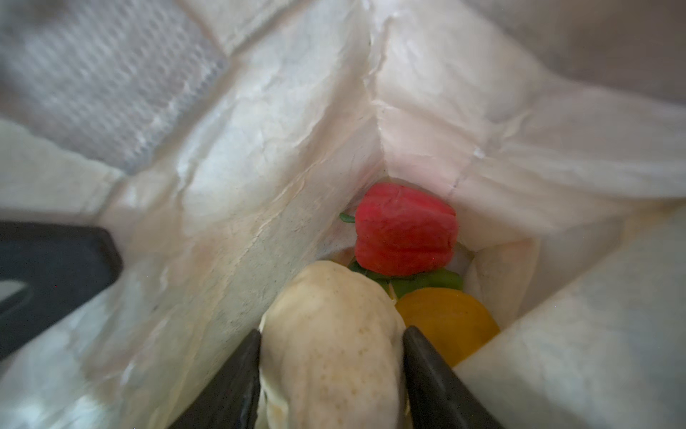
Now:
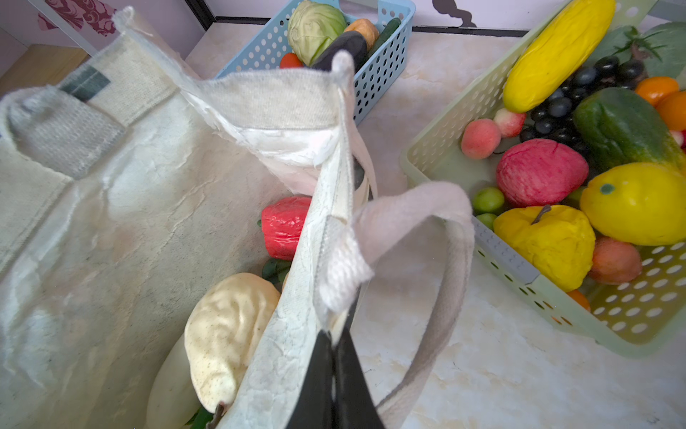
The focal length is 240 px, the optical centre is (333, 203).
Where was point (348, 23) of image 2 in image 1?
out of view
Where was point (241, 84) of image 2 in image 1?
out of view
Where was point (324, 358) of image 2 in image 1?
on the gripper
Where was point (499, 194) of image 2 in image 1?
out of view
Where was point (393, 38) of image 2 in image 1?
out of view
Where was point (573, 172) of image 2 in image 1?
out of view
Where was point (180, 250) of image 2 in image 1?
[262, 250]
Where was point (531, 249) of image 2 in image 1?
out of view
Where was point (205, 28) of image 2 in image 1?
out of view
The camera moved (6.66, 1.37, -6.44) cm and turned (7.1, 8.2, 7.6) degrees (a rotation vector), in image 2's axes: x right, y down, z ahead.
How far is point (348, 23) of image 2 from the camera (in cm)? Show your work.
In image 1: out of view, so can't triangulate
Estimated depth ~ 39.4 cm
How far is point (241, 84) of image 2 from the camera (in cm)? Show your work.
In image 1: out of view, so can't triangulate
Estimated depth ~ 9.5 cm
